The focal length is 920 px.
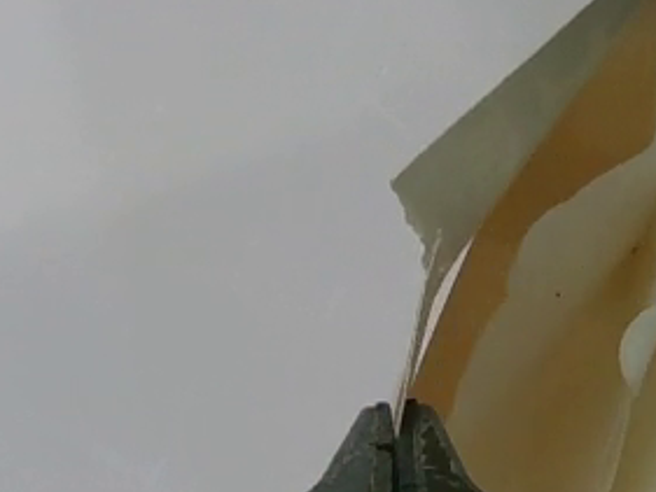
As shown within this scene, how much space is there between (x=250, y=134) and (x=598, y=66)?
558mm

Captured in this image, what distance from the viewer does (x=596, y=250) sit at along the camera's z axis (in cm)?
16.6

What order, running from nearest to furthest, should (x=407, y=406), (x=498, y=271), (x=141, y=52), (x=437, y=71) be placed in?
(x=407, y=406), (x=498, y=271), (x=141, y=52), (x=437, y=71)

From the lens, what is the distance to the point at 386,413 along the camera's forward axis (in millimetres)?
138

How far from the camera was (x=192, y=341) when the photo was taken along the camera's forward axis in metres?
0.735

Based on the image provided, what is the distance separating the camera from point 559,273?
0.542 feet

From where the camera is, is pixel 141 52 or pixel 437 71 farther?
pixel 437 71

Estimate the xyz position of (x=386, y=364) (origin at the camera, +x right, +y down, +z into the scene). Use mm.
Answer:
(52, 105, 797)

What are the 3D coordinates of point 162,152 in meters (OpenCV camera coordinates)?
(-0.120, -0.067, 0.690)

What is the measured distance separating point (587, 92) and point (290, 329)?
61.1cm

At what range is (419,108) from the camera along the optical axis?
2.435ft

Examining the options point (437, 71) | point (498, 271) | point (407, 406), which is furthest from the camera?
point (437, 71)

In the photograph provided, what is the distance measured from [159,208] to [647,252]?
563mm

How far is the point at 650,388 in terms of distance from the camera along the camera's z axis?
0.554ft

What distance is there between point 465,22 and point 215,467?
1.376 feet

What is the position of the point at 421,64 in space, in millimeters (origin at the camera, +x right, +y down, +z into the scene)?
(75, -144, 732)

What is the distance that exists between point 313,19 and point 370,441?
60.8 cm

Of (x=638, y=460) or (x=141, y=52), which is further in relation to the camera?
(x=141, y=52)

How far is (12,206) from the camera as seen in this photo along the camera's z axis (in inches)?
26.27

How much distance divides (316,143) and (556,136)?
56.7cm

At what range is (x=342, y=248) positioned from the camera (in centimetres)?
75.4

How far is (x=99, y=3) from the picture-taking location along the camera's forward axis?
0.651 metres

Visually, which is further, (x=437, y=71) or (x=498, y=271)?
(x=437, y=71)
